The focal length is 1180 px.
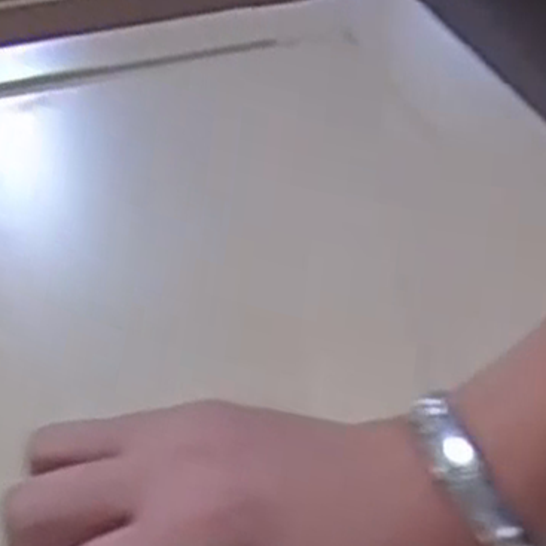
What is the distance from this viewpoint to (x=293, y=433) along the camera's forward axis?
338 millimetres

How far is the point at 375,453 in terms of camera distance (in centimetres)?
33.8

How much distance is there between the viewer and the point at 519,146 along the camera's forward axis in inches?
22.45

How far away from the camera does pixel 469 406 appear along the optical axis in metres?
0.33

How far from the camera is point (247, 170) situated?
71.3 cm

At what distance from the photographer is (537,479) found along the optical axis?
315 mm

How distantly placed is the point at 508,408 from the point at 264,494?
6.9cm

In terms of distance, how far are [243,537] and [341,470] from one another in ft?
0.14

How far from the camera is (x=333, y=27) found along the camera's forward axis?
71.5cm

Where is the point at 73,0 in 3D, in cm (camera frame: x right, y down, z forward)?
(-18.3, -25.1, 108.3)

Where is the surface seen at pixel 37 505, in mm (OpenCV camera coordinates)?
(-64, 63, 318)

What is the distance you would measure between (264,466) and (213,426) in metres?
0.02

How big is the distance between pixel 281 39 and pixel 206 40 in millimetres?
45

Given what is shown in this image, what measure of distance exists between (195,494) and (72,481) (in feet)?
0.13

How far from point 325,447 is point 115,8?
0.84 m

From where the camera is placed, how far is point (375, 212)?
0.59 metres

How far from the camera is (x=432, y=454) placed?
335mm

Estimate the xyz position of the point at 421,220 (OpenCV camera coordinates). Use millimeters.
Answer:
(71, -25, 584)
